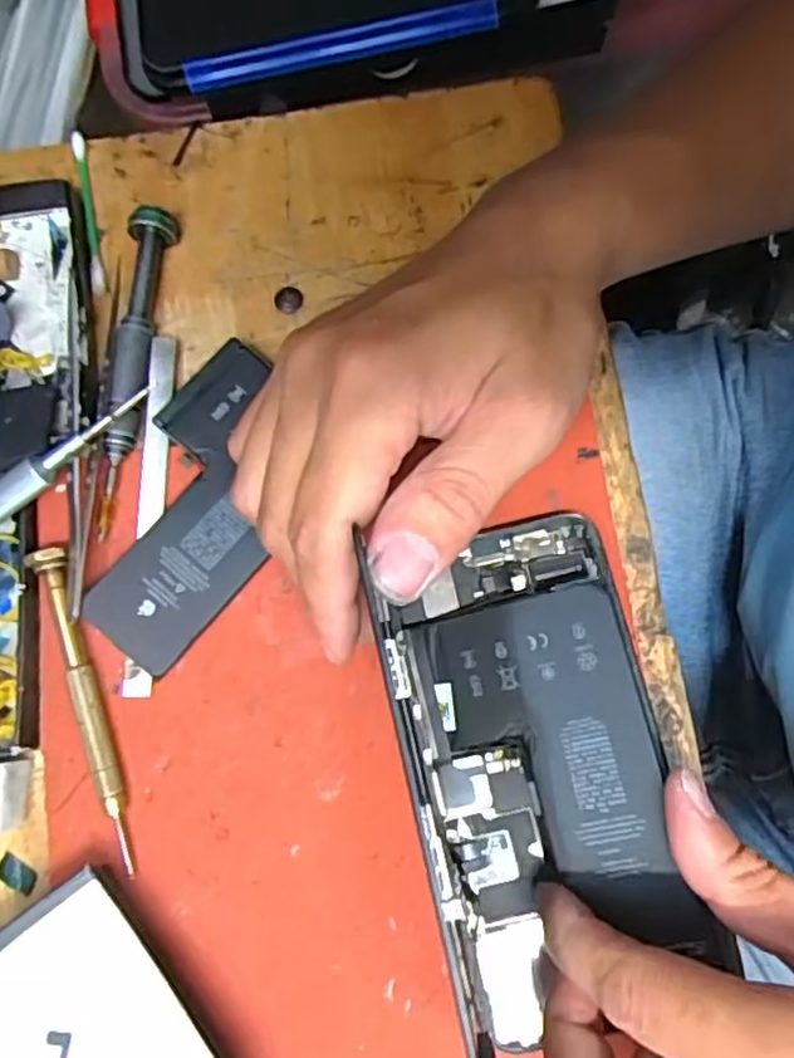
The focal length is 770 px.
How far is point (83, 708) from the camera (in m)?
0.250
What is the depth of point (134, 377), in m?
0.274
